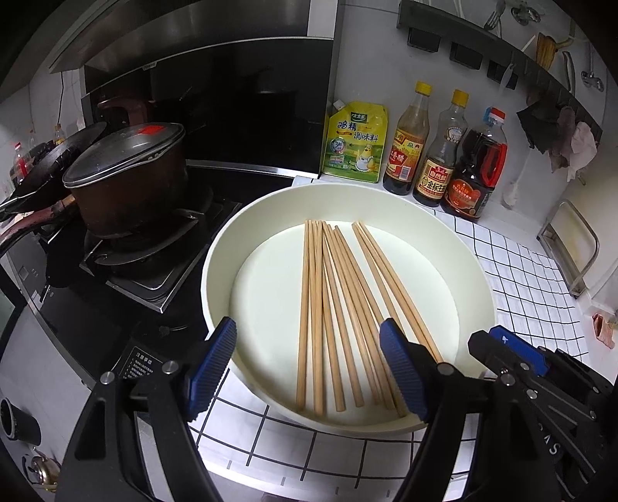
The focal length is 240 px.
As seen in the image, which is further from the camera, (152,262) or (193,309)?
(152,262)

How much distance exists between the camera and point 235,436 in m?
0.15

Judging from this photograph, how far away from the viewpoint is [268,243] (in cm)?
29.5

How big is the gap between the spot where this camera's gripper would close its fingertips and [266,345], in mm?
93

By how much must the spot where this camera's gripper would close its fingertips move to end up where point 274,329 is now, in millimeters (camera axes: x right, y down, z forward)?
(-31, 32, 86)

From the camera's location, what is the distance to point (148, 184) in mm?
219

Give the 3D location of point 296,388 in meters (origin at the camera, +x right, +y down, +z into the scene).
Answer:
(-0.010, 0.108, 0.178)

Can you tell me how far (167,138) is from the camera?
0.723 ft

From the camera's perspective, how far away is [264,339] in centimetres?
20.8

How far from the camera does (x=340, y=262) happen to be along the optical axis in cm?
27.6

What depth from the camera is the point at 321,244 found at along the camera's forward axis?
0.30 m

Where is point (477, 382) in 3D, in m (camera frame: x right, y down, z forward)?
(0.065, 0.047, 0.064)

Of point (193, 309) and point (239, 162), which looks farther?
point (239, 162)

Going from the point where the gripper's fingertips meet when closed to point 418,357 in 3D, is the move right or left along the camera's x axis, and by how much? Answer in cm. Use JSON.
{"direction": "right", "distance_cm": 4.4}

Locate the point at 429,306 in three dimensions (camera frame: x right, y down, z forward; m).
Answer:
(0.144, 0.055, 0.251)

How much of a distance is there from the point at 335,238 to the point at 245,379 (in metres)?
0.22

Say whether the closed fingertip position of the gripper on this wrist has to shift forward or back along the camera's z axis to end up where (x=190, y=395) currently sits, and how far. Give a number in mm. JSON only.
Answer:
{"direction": "back", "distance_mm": 67}

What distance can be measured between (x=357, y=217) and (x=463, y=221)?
243mm

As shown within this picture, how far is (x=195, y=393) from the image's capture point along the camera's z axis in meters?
0.07

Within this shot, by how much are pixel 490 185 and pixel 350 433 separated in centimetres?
48.5

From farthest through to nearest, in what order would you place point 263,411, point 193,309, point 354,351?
point 193,309
point 354,351
point 263,411

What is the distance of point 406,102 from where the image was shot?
0.39 meters

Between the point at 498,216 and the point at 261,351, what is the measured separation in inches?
25.24

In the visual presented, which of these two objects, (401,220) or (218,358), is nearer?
(218,358)

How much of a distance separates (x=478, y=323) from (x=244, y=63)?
0.56 meters

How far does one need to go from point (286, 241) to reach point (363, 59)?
0.41 meters

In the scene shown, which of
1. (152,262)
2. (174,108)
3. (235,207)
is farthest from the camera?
(174,108)
